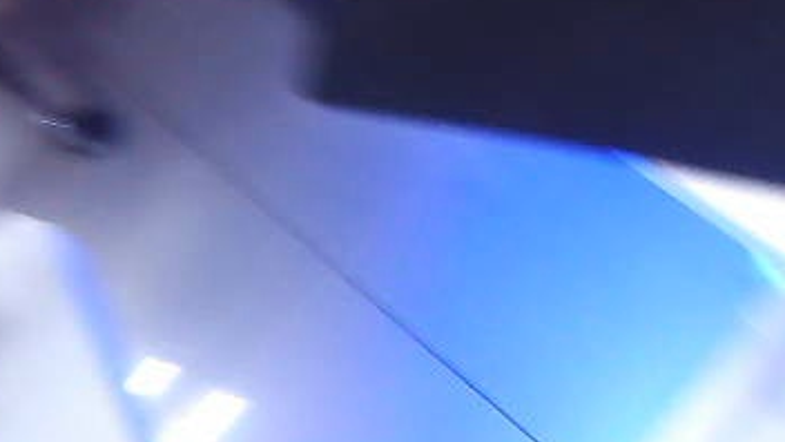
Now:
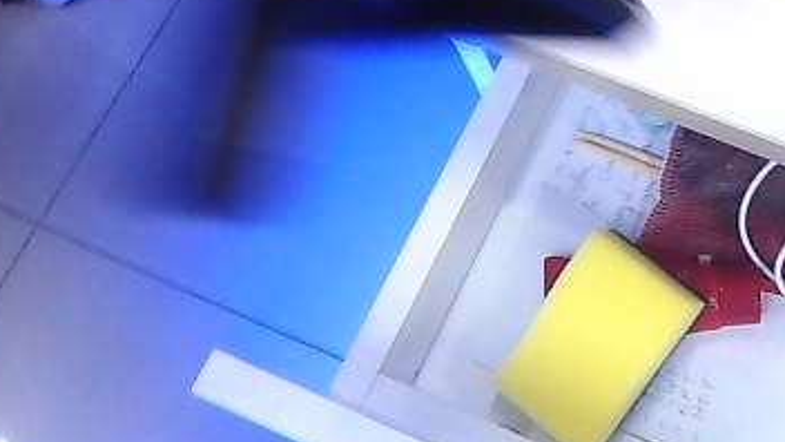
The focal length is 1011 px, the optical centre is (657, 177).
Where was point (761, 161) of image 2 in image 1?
out of view
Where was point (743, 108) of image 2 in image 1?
out of view
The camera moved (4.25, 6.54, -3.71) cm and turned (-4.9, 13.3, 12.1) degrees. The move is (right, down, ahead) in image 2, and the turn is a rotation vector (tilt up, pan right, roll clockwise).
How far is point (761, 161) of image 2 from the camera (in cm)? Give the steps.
Match in image 1: out of view, so can't triangulate
Depth by eye: about 57.1 cm
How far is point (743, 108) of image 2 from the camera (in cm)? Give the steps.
Match in image 1: out of view, so can't triangulate
Depth by eye: about 44.1 cm
